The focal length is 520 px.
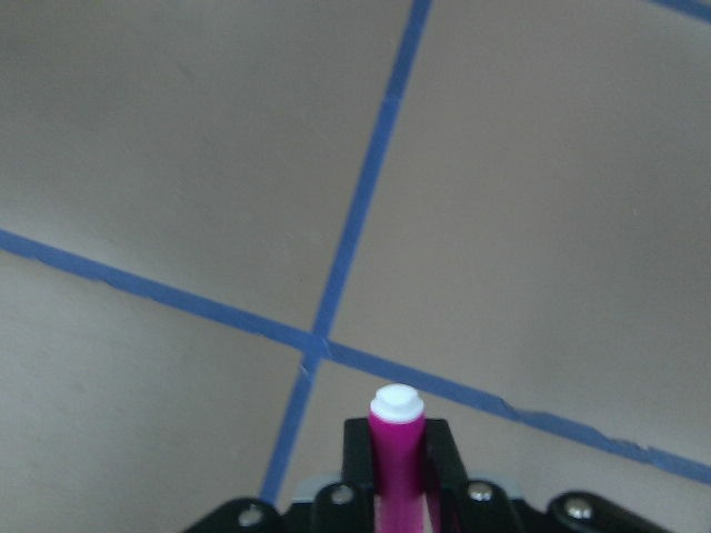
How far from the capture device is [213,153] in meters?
0.28

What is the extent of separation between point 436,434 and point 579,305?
176mm

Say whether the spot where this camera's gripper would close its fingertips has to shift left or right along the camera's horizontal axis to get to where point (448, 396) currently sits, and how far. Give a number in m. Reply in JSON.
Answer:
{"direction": "right", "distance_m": 0.037}

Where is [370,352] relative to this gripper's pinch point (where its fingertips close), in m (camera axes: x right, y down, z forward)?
(-0.005, -0.012, 0.116)

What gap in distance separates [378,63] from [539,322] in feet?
0.54

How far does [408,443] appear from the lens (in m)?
0.14

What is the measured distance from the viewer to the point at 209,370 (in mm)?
274

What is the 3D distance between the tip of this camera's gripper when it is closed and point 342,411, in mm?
119

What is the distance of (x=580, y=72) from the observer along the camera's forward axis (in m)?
0.28

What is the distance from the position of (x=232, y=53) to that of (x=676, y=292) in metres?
0.27

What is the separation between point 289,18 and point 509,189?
150 mm

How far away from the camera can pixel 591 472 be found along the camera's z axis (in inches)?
10.97

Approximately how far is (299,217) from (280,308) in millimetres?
50

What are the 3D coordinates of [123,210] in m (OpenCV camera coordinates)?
(-0.124, -0.030, 0.274)

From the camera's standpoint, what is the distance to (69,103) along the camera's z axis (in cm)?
27.3

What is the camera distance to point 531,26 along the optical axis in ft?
0.92

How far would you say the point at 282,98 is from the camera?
277mm

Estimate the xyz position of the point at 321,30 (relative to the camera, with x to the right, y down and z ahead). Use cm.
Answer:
(-1.9, -12.7, 27.7)

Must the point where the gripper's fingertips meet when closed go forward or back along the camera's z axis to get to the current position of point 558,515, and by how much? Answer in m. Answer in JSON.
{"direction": "back", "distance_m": 0.058}

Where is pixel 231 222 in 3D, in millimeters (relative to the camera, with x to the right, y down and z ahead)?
(-67, -23, 275)

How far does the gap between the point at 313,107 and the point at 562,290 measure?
16.7 centimetres

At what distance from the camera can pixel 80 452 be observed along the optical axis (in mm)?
272
